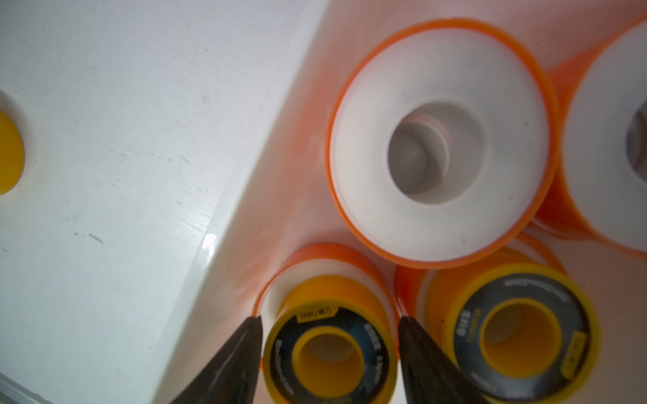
Determine how far the end effector tips are from the orange-rimmed roll at pixel (594, 204). I need it in centimetres. Answer: 10.1 cm
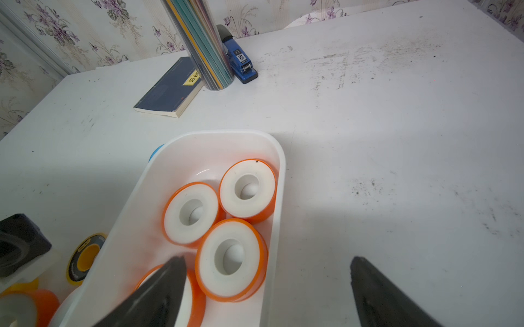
Determine how far the end effector tips are from the orange-rimmed roll at pixel (232, 253). I need it in centimetres. Answer: 11.9 cm
